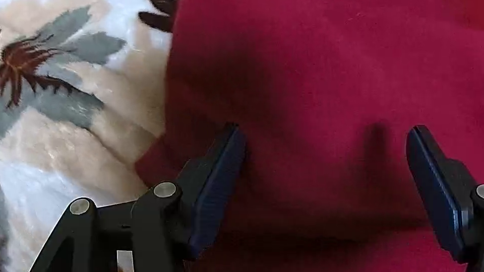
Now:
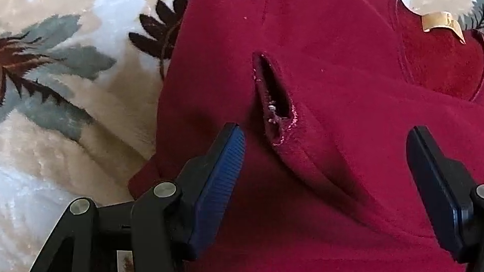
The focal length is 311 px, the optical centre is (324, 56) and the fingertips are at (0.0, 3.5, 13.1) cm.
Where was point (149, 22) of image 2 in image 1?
out of view
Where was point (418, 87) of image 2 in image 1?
[462, 30]
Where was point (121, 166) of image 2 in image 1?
[131, 148]
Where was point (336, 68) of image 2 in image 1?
[365, 14]
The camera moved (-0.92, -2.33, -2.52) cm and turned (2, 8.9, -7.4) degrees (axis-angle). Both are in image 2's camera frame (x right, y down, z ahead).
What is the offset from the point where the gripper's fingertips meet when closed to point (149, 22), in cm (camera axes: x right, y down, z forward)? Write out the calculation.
Match in image 1: out of view, so can't triangulate
Depth ≈ 19.1 cm
Right of the camera ≈ -12.1 cm
Down from the camera ≈ -2.4 cm
From the fingertips = (right, down, depth) - fingertips = (-12.1, -2.4, 19.1) - (0.0, 3.5, 13.1) = (-12.1, -5.9, 6.0) cm
Would the fingertips close on that exact spot? no
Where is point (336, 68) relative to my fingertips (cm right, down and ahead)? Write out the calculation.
Match in image 1: (365, 14)
Lens distortion: small
Without the rotation = (365, 14) rotated by (-2, -8.9, 7.4) degrees = (321, 28)
Parallax in y = 28 - 68 = -40 px
Pixels from centre = 28 - 56 = -28 px
Depth = (focal length * move down - pixels from centre * move ahead) / parallax = (311 * (-2.33) - (-28) * (-2.52)) / (-40) = (-724.63 - 70.56) / (-40) = -795.19 / (-40) = 19.9 cm
Right of the camera = (x - centre x) * depth / focal length = (336 - 324) * 19.9 / 311 = 0.8 cm
Down from the camera = (y - centre y) * depth / focal length = (68 - 56) * 19.9 / 311 = 0.8 cm
From the fingertips = (right, down, depth) - fingertips = (0.8, 0.8, 19.9) - (0.0, 3.5, 13.1) = (0.8, -2.7, 6.8) cm
Would the fingertips close on that exact spot? no
